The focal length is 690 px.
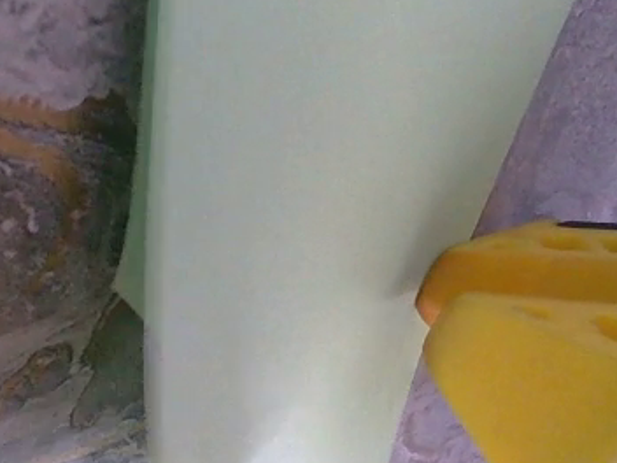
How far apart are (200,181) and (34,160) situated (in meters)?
0.020

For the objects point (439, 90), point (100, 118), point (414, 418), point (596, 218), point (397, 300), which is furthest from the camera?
point (596, 218)

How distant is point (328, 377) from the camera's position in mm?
121

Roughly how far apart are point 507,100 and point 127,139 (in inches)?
3.41

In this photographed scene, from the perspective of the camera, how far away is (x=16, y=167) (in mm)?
59

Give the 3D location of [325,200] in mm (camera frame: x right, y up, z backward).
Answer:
(2, 4, -97)

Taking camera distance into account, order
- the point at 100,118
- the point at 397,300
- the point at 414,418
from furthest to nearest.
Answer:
the point at 414,418
the point at 397,300
the point at 100,118

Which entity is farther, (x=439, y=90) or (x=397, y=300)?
(x=397, y=300)

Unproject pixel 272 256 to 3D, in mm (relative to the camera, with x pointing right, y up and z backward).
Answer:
(-5, -3, -92)

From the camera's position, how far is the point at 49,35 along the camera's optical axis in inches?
2.22

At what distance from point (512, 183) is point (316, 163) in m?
0.079

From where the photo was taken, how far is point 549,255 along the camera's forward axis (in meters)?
0.141

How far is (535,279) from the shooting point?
141mm

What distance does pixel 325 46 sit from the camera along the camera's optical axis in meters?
0.083

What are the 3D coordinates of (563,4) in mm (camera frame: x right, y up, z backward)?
(47, 42, -135)

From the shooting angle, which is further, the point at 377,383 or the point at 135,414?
the point at 377,383

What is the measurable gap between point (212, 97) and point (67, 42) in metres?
0.018

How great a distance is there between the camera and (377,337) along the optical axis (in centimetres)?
13.2

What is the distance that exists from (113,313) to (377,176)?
0.047m

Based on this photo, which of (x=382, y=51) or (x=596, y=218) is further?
(x=596, y=218)

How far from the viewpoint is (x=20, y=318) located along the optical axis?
6.6 cm

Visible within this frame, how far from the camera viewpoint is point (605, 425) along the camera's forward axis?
0.337ft
